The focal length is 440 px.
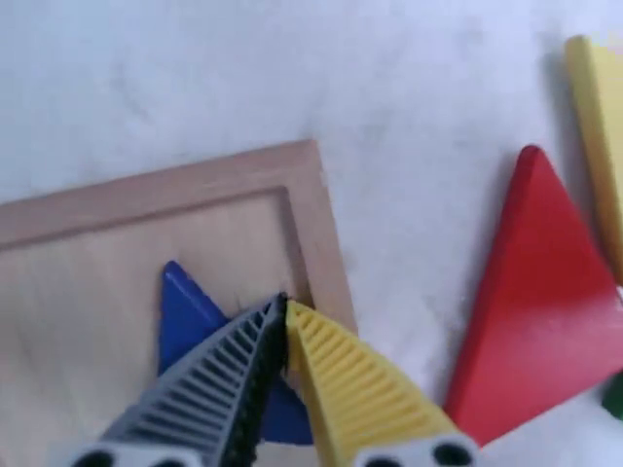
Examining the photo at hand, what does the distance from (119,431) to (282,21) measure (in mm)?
98

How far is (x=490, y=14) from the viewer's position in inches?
4.39

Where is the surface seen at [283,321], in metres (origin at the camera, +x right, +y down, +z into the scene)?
(-0.008, 0.023, 0.119)

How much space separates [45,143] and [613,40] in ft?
0.491

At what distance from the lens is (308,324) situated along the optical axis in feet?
0.371

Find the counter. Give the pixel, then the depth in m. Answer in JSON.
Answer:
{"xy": [195, 79], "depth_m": 0.113}

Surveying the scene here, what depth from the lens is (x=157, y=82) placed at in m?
0.112

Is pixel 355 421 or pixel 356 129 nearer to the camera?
pixel 355 421

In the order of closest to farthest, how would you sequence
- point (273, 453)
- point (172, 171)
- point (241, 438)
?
point (241, 438)
point (172, 171)
point (273, 453)

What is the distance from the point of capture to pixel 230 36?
111 millimetres

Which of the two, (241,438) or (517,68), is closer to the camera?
(241,438)

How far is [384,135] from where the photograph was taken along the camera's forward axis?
4.56 inches

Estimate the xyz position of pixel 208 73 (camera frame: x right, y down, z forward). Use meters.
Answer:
(-0.026, -0.041, 0.112)

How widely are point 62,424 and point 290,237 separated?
0.088 metres

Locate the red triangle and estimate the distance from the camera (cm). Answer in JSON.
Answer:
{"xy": [535, 311], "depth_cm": 11.7}

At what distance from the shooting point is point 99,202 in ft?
0.368

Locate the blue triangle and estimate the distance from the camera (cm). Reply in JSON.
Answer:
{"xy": [185, 317], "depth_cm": 11.8}

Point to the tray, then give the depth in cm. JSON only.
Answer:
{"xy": [327, 233], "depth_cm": 11.7}

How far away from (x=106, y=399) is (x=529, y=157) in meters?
0.134

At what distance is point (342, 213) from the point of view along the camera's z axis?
120 mm

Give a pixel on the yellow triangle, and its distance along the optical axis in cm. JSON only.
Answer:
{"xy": [596, 107], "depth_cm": 10.8}

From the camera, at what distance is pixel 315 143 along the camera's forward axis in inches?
4.41
